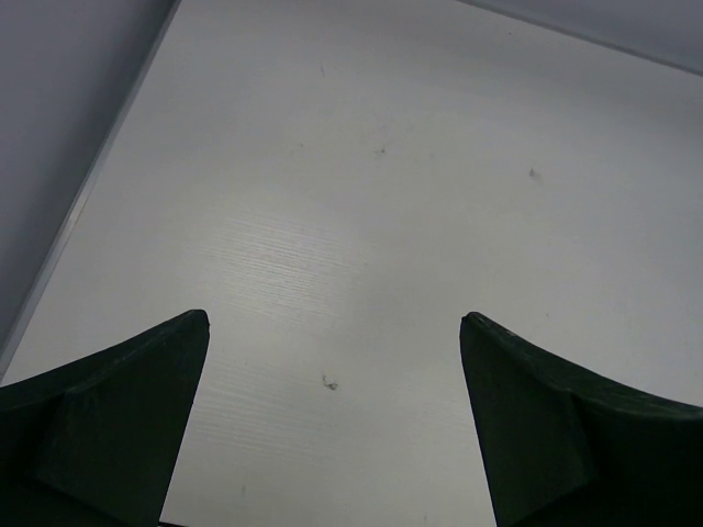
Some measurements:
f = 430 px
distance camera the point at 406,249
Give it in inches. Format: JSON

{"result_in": 18.5}

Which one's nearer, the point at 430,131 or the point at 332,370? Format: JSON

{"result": "point at 332,370"}

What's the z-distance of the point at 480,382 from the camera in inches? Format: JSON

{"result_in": 4.9}

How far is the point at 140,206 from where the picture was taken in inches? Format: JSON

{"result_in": 17.5}

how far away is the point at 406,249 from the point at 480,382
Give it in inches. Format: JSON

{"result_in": 13.8}

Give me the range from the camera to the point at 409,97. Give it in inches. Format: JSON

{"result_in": 21.3}

